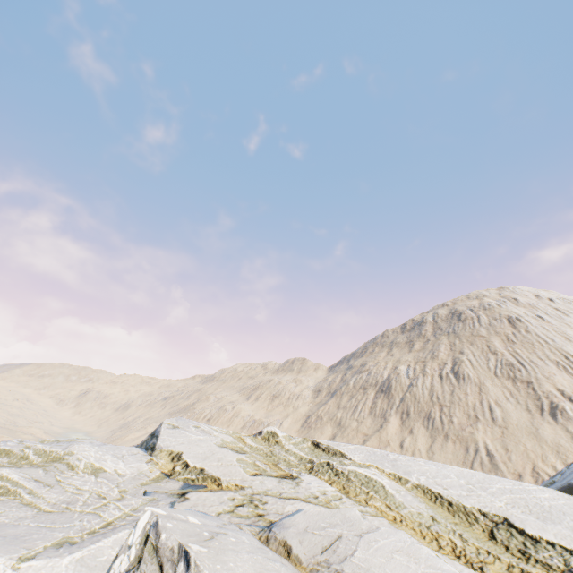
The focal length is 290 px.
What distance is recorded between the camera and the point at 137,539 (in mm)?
5191

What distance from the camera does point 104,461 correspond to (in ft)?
35.6

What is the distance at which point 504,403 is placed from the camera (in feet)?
141

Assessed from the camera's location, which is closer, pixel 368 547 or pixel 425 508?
pixel 368 547

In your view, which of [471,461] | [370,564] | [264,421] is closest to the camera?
[370,564]

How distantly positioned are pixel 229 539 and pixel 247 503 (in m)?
4.51

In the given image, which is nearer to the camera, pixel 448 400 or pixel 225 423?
pixel 448 400

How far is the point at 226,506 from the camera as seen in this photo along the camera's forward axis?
9.22 m

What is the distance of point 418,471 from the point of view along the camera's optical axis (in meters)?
12.7

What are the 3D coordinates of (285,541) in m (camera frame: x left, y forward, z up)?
(0.03, 6.68, -5.94)

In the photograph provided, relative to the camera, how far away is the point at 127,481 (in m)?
10.2

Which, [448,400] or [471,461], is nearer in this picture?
[471,461]

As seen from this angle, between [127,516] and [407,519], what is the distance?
937 cm

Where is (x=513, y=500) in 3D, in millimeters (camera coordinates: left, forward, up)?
(-9166, 11570, -8623)

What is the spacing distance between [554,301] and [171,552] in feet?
305

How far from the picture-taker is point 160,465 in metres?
11.6

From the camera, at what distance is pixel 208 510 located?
8.91 m

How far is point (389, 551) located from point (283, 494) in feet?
15.4

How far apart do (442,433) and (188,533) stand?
155 ft

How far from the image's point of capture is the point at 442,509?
10.9 m

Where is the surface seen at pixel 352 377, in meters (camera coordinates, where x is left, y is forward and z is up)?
(-16.91, 73.62, -23.35)

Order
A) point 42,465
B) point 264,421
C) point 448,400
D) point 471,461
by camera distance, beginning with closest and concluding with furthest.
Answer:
point 42,465, point 471,461, point 448,400, point 264,421

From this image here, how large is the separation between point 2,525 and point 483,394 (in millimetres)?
55894
